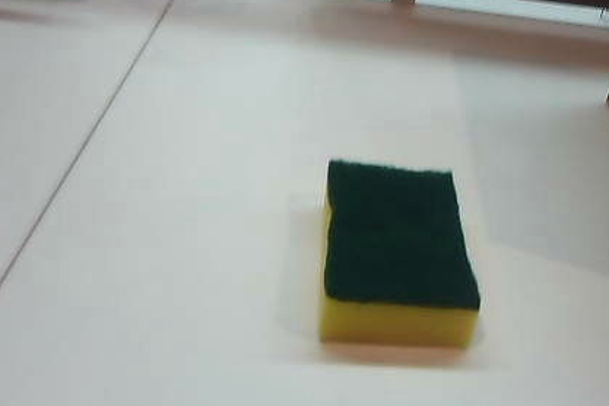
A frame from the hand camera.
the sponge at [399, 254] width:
6.8 centimeters.
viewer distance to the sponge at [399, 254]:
30.8 centimeters.
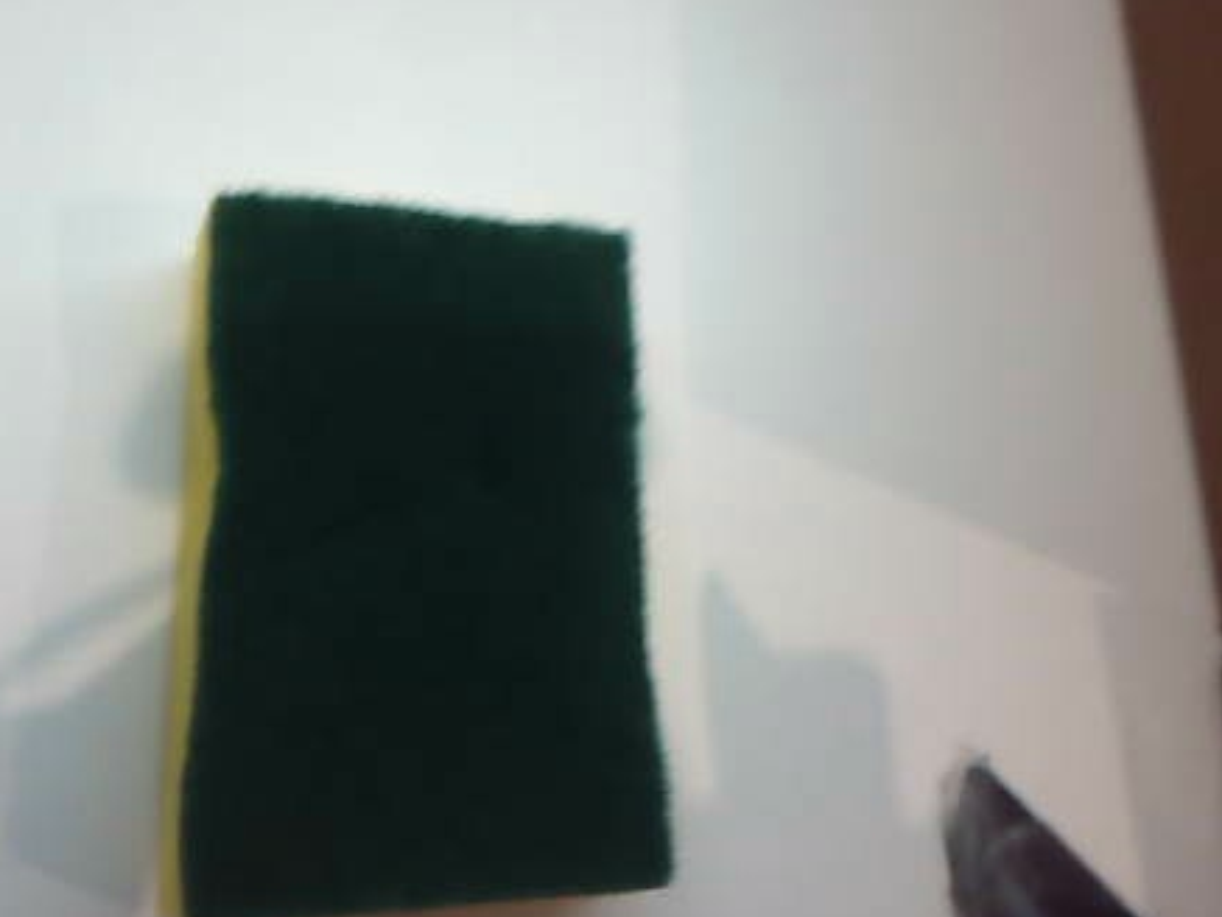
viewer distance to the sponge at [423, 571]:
18.6 centimeters.
